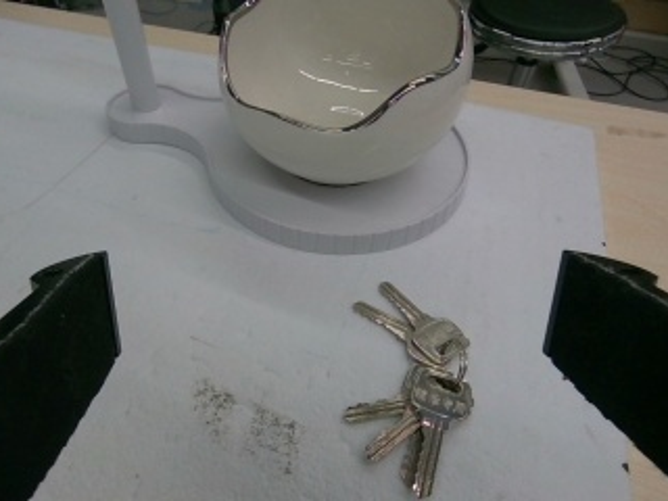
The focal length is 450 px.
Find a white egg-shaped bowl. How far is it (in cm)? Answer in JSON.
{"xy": [347, 69], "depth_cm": 28.8}
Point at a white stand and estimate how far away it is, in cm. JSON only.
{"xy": [366, 218], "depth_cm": 25.0}
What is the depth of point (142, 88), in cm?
31.2
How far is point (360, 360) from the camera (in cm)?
20.7
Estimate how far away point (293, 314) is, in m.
0.224
